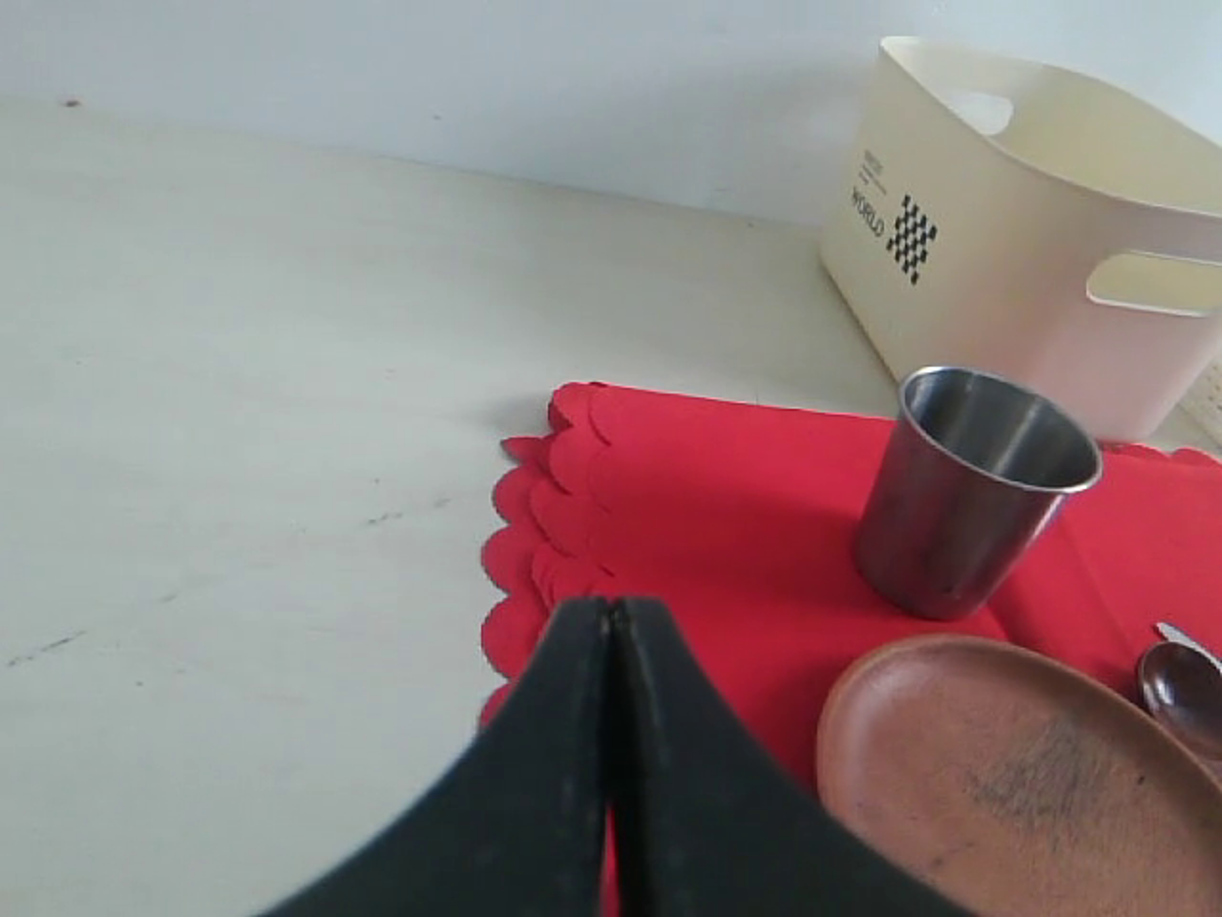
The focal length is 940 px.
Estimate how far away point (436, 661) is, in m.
0.308
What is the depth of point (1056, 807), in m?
0.302
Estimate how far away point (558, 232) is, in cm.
59.1
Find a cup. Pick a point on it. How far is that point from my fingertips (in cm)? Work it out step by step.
Where the fingertips would meet: at (620, 666), depth: about 12.0 cm
Cup: at (972, 488), depth: about 32.9 cm
Ahead = object depth - fingertip depth = 32.9 - 12.0 = 20.9 cm
Right of the fingertips: about 12.6 cm
Down from the fingertips: about -0.7 cm
Total distance = sqrt(ahead^2 + right^2 + down^2) = sqrt(20.9^2 + 12.6^2 + (-0.7)^2) = 24.4 cm
